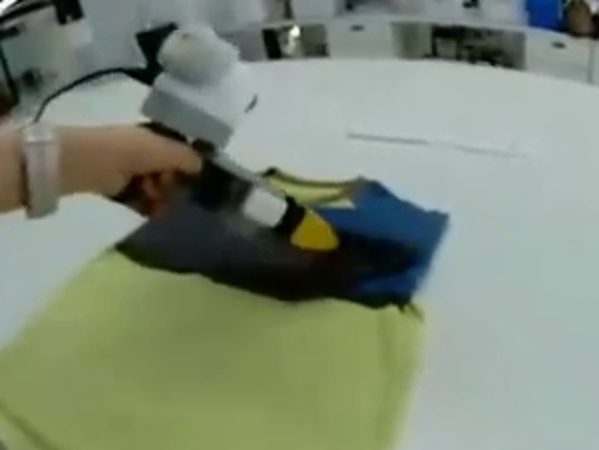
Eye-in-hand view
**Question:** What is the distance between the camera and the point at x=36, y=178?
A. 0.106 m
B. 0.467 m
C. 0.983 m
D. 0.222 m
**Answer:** D

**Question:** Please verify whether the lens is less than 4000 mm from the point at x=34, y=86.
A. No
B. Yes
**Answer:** A

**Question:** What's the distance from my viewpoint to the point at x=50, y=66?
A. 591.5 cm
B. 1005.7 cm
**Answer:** A

